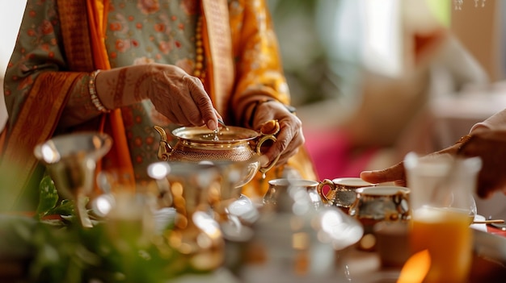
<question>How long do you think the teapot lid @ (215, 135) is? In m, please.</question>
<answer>0.129 m</answer>
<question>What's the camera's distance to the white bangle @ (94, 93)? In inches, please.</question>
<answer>62.1 in</answer>
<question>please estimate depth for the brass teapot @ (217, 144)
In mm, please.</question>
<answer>1339 mm</answer>
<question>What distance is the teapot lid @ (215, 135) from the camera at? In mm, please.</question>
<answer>1458 mm</answer>
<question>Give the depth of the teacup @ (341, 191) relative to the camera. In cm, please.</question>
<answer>130.8 cm</answer>
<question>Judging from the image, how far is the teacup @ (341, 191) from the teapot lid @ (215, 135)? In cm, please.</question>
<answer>24.4 cm</answer>
